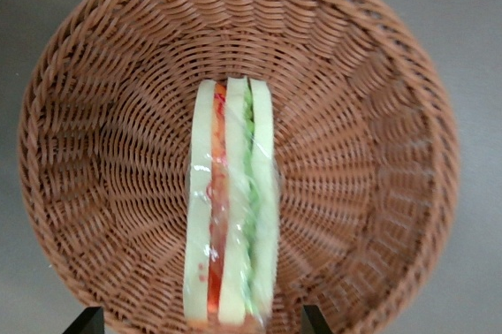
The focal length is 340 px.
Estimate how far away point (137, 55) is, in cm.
24.0
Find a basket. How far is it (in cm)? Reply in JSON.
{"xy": [80, 119], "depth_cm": 24.9}
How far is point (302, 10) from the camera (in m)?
0.209
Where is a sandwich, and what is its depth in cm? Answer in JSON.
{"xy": [231, 206], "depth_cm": 18.4}
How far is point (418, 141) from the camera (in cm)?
21.7
